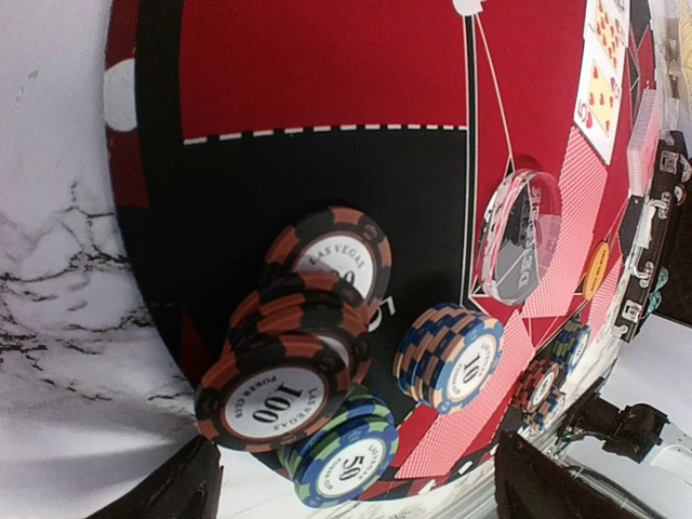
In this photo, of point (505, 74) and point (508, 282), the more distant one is point (508, 282).
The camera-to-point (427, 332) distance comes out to 12.1 centimetres.
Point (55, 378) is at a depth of 6.3 centimetres.
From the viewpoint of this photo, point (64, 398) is 6.6 centimetres away.
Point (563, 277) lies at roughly 20.7 centimetres from the camera.
